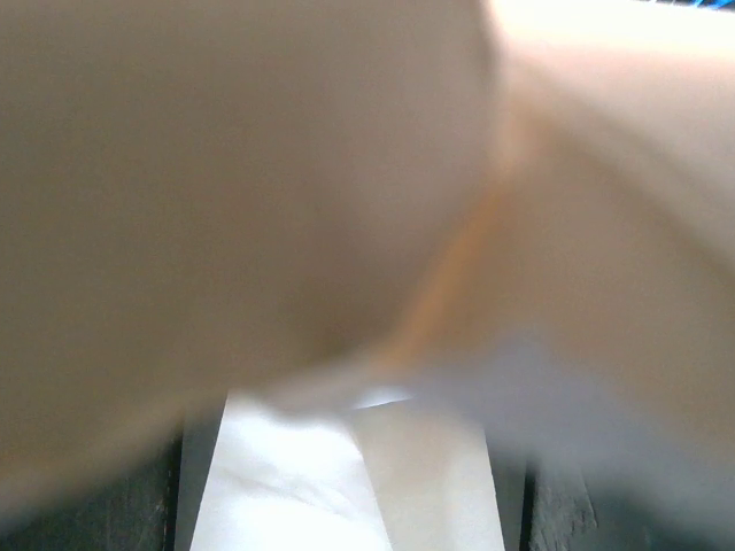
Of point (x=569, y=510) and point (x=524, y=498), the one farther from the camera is point (x=524, y=498).
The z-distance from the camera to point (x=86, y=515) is 7.3 cm.
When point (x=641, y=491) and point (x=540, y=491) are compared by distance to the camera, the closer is point (x=641, y=491).
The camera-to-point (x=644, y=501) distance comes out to 5.8 cm.
